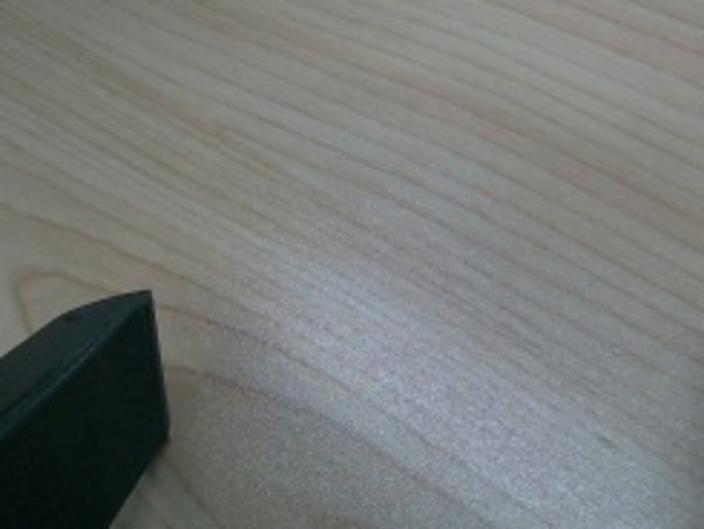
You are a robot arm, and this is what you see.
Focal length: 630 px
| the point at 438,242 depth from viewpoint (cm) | 11.0 |
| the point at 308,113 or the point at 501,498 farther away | point at 308,113 |
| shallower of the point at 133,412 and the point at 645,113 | point at 133,412 |
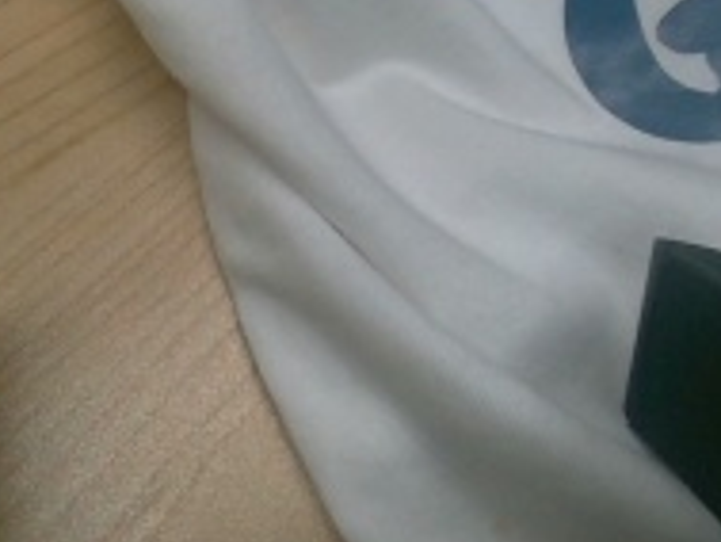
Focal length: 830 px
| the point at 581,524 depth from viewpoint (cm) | 9.1 |
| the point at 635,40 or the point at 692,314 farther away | point at 635,40 |
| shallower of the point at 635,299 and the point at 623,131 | point at 635,299 |
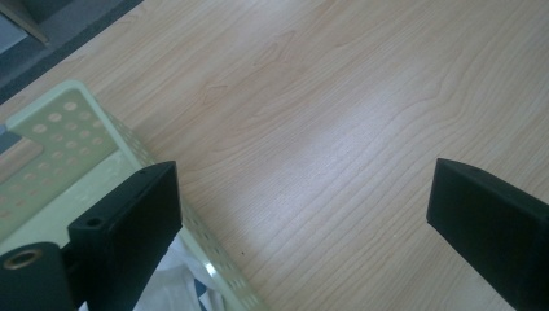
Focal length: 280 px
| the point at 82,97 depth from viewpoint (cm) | 23.5 |
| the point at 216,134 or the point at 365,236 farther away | point at 216,134 |
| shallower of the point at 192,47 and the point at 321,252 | point at 321,252 |
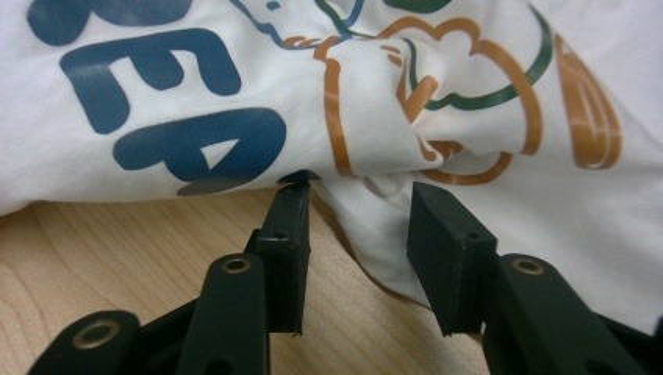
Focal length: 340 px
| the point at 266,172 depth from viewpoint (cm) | 9.2 |
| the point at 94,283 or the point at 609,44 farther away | point at 609,44 |
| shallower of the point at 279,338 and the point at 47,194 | point at 47,194 |
